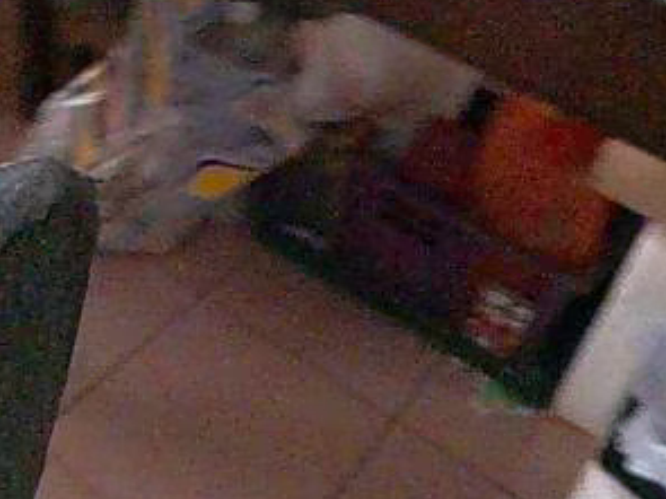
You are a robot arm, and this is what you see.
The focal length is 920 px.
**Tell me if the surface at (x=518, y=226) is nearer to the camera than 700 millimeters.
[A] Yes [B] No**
B

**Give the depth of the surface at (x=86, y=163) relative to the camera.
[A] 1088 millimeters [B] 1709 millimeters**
A

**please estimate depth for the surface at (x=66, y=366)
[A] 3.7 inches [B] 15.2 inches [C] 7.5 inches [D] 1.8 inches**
A

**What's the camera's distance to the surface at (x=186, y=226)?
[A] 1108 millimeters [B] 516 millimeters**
A

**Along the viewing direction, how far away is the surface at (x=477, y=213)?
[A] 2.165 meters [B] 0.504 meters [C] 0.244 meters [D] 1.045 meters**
D

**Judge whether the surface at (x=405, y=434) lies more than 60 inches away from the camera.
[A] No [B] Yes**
A

